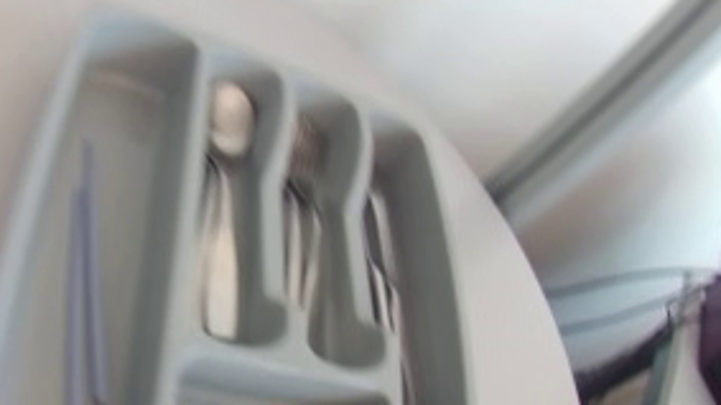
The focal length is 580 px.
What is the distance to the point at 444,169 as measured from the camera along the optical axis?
1.944 feet

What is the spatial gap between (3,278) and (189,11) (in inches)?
14.50

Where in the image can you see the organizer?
[26, 284]

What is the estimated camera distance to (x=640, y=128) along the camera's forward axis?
1.712 ft

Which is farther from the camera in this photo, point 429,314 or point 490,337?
point 490,337

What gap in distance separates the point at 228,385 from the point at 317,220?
16.7 cm

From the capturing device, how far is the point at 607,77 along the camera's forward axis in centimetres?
54.8

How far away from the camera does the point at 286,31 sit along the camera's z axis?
0.587 meters

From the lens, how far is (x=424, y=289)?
1.340 feet

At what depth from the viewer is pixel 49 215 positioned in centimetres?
29.5

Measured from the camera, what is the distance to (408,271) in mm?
425

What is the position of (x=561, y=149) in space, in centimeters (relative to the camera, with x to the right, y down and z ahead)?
(21.2, -5.9, 57.9)

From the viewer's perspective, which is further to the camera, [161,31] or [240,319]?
[161,31]

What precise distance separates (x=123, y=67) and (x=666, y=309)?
1030 millimetres

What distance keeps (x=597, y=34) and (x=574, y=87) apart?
0.097 m

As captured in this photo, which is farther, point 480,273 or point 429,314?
point 480,273

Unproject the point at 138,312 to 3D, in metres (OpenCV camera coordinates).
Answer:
(-0.115, 0.057, 0.282)

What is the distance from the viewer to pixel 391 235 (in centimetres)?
45.4
